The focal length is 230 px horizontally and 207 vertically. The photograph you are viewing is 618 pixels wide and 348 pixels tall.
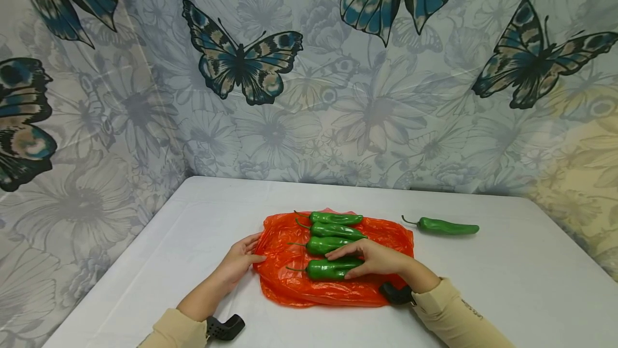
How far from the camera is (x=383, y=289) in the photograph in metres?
0.408

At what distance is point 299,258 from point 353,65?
466mm

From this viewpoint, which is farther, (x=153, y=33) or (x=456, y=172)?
(x=456, y=172)

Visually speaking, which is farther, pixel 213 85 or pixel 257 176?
pixel 257 176

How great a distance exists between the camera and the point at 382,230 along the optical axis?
513 mm

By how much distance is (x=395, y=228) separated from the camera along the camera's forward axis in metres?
0.506

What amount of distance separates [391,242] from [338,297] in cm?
18.0

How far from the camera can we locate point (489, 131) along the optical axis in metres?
0.552

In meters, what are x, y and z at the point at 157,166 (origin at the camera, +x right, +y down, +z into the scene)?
(-0.382, -0.022, 0.598)

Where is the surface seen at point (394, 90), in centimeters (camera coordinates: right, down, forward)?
(19.9, -19.9, 48.6)

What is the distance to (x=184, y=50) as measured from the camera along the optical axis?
1.545 ft

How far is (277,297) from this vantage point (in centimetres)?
40.9

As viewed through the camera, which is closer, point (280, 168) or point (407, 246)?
point (407, 246)

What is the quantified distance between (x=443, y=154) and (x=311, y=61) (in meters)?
0.440

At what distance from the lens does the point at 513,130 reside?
0.531 metres

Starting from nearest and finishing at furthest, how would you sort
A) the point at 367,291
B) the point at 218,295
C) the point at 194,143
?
1. the point at 218,295
2. the point at 367,291
3. the point at 194,143

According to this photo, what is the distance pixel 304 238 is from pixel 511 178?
0.614 m

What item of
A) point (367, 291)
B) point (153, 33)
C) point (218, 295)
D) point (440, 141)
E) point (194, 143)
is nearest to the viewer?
point (218, 295)

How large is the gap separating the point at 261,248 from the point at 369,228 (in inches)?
9.86

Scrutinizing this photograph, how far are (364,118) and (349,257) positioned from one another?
0.342 meters

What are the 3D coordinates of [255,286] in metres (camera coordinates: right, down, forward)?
(-0.089, 0.238, 0.432)

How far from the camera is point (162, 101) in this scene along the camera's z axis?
57.5 centimetres

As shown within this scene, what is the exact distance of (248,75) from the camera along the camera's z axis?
486mm
